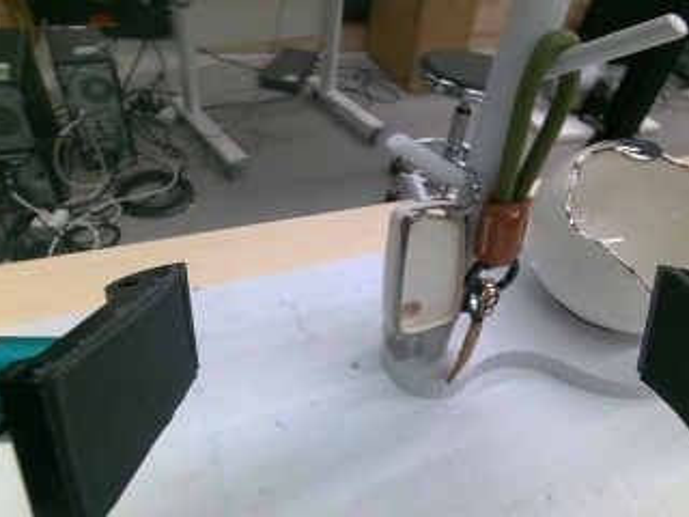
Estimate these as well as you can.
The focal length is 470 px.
farther from viewpoint the surface at (197, 246) vs the silver key fob at (429, 268)	The surface at (197, 246).
viewer distance to the surface at (425, 369)	28 centimetres.
the surface at (336, 324) compared to the surface at (304, 143), nearer	The surface at (336, 324).
the surface at (160, 158) depth	159 centimetres.
distance camera to the surface at (29, 149)	126 centimetres.
